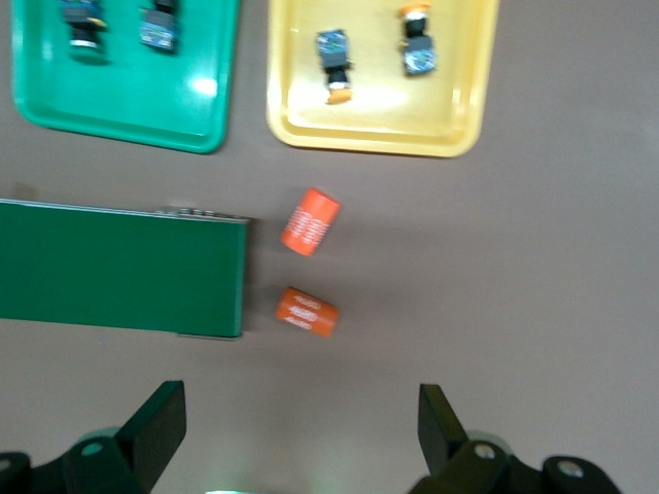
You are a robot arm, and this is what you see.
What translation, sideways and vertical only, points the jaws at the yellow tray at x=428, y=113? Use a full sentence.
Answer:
The gripper is lined up with the yellow tray once it moves 14.1 centimetres right and 19.4 centimetres up.
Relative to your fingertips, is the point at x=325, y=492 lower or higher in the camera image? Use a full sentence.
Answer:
In the camera image, the point at x=325, y=492 appears lower than the fingertips.
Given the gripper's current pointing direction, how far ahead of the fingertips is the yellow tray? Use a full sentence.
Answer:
The axial distance from the jaws to the yellow tray is 38.0 centimetres.
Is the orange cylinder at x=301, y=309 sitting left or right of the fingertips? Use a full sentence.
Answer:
To grasp the orange cylinder at x=301, y=309, the jaws have to slide left.
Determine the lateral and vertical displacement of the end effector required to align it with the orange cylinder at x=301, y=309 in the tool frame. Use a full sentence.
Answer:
In the gripper's frame, pointing the fingers straight at the orange cylinder at x=301, y=309 calls for a shift of 2.8 centimetres left and 6.7 centimetres down.
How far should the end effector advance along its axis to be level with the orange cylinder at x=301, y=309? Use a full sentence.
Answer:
Counting only the direction the gripper points, the orange cylinder at x=301, y=309 is ahead of the jaw tips by 37.7 centimetres.
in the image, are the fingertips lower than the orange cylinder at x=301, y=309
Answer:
Yes.
